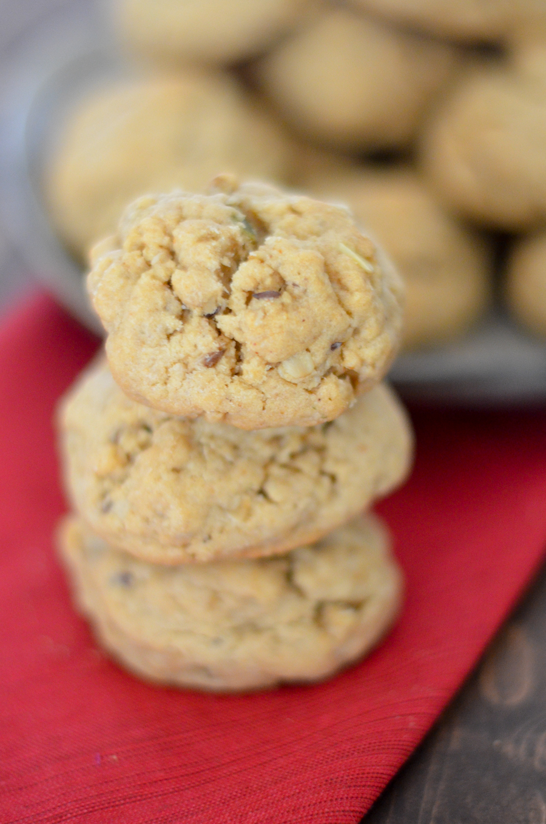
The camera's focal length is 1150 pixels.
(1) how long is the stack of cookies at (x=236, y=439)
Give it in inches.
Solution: 3.7 inches
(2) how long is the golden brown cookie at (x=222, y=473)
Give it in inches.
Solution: 2.5 inches
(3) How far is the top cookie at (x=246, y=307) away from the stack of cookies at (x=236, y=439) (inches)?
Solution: 1.3 inches
